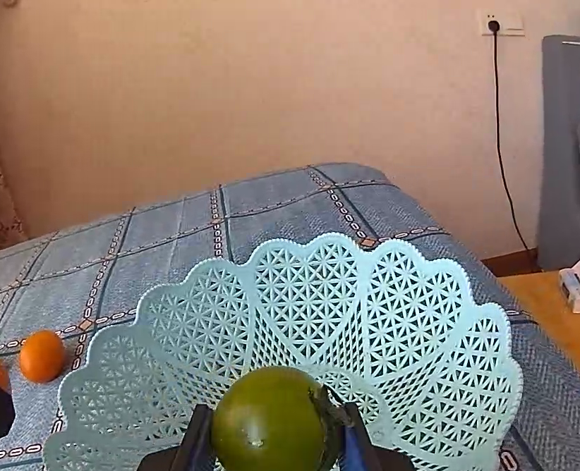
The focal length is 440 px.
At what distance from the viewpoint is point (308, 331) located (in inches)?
10.12

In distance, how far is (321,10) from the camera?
1082 mm

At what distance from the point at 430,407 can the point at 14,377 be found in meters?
0.315

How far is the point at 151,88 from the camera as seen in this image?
1.098 meters

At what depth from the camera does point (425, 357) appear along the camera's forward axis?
0.669 feet

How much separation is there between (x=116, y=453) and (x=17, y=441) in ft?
0.362

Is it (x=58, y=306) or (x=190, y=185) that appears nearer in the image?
(x=58, y=306)

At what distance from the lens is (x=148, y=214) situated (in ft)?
1.806

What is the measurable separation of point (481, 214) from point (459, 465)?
1.413 m

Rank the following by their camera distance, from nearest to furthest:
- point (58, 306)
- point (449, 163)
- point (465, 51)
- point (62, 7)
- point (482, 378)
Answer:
point (482, 378), point (58, 306), point (62, 7), point (465, 51), point (449, 163)

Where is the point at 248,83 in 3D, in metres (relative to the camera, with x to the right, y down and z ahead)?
(-0.111, -0.420, 1.138)

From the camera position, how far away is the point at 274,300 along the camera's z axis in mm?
269

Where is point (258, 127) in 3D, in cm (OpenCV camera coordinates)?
(-8.5, -30.3, 119.1)

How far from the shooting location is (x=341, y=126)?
1.225 m

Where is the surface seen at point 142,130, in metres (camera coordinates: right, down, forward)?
(-0.403, -0.302, 1.142)

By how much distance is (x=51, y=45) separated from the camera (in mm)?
989

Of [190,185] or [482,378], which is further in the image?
[190,185]

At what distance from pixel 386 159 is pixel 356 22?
42.3 centimetres

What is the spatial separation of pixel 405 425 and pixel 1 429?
0.173m

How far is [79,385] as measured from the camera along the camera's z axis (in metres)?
0.203

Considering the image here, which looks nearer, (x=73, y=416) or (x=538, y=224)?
(x=73, y=416)

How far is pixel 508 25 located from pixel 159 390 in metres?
1.422

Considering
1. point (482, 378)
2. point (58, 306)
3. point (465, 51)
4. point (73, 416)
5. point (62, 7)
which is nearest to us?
point (482, 378)
